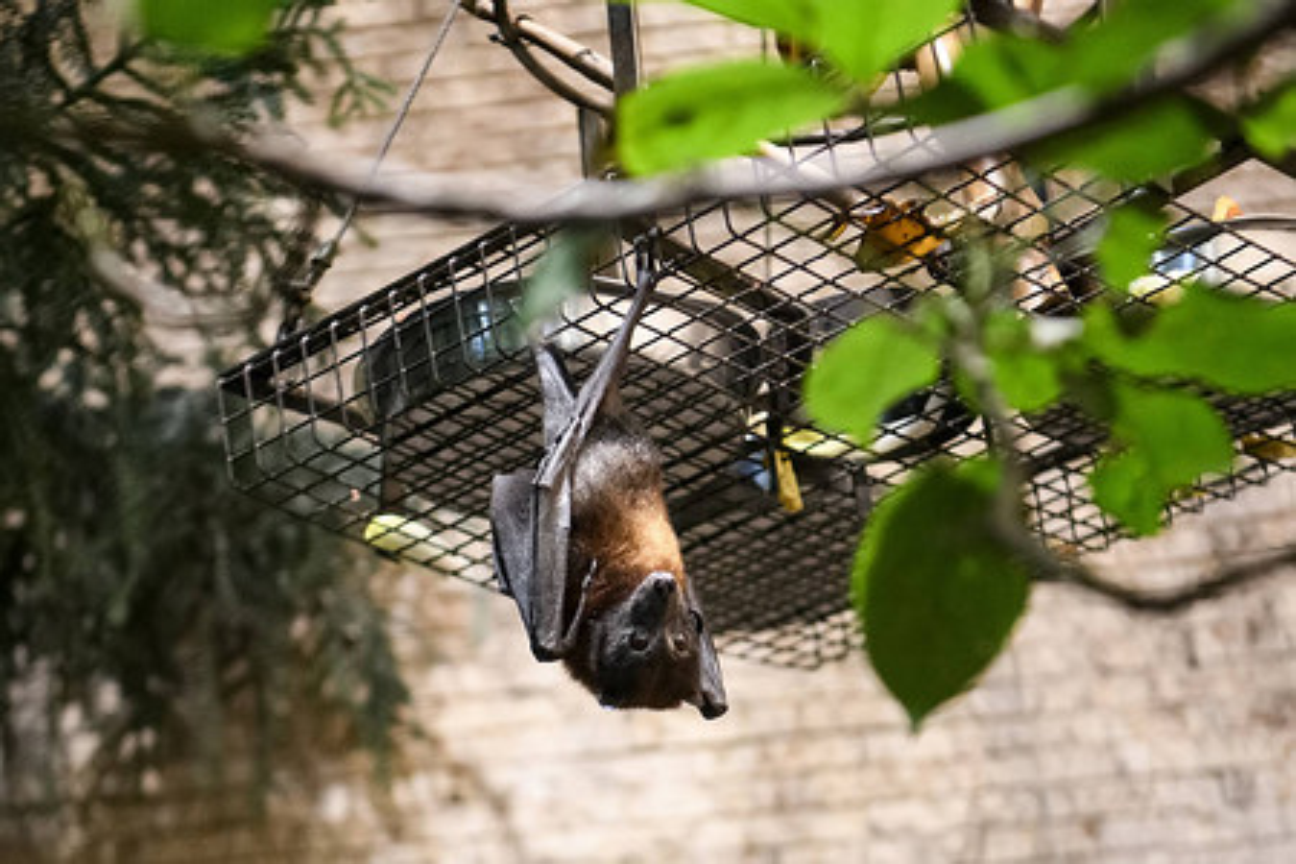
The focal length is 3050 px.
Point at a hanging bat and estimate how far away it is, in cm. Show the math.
Pixel: (600, 545)
Edge pixels: (554, 349), (640, 707)
Apparent size = sqrt((640 - 554)^2 + (707 - 349)^2) = 368 px
Real size: about 23.5 cm
Depth = focal length * real size / apparent size = 3050 * 23.5 / 368 = 194.8 cm
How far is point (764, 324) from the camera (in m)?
1.761
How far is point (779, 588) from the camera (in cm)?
209.4
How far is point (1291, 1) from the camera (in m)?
0.871
